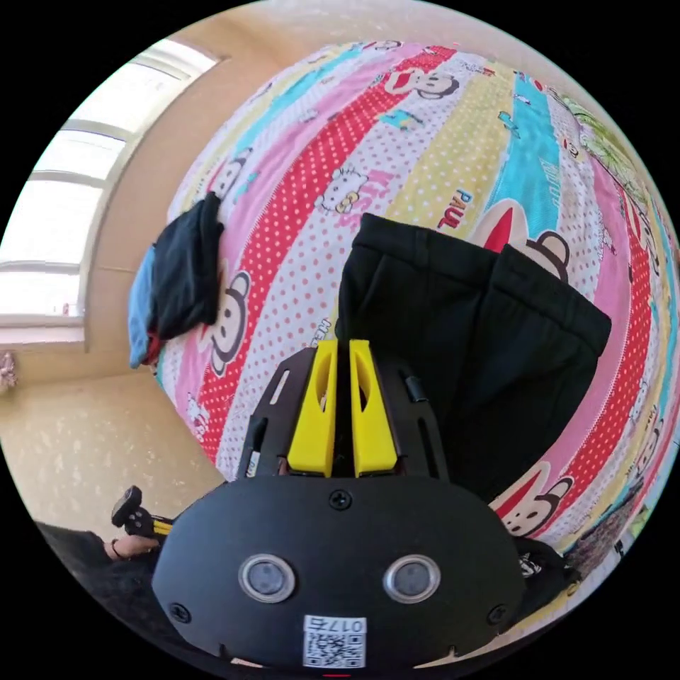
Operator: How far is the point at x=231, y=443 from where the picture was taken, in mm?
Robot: roughly 368 millimetres
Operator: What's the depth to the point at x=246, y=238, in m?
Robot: roughly 0.331 metres
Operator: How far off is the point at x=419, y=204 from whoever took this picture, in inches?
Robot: roughly 8.4 inches
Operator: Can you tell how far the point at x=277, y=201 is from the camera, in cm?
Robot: roughly 29.8 centimetres
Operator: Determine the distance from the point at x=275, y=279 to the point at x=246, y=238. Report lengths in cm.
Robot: roughly 13.0 centimetres
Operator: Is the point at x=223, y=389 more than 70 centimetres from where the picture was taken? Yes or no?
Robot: no
